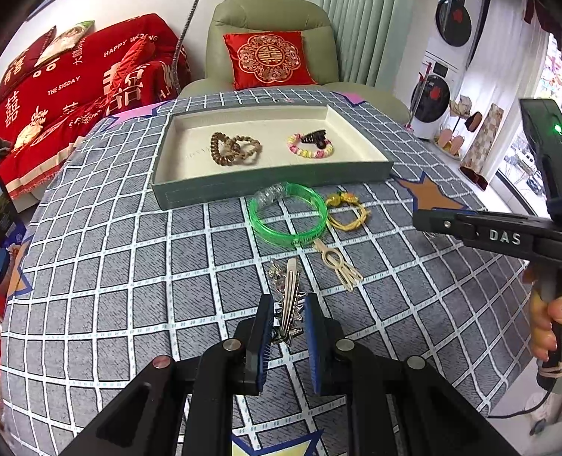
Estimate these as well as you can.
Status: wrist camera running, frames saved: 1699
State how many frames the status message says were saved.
1699 frames
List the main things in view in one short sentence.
There is a checked table, a shallow box, bracelet-like rings, a chair with a cushion, a red-covered sofa, a RealSense camera, a hand and black gripper parts.
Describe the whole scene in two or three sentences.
A table with a dark checked cover holds a shallow open box with a few bracelet-like items inside, and several small items lie in front of it. Black gripper parts reach in from the bottom, and a camera marked RealSense is at the right with a hand below it. Behind the table are a green chair with a red cushion, a sofa with a red patterned cover, and white appliances with round dark doors.
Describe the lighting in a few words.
Bright indoor light, with daylight at right.
Say how far the point at (116, 196) is from the point at (261, 396). Measure in millimeters. Reply in plain English.
Approximately 271 millimeters.
How far would I have to move to get from the point at (289, 296) to the point at (437, 210) in a straight line? Measure in millimeters. Reply in plain English.
135 millimeters
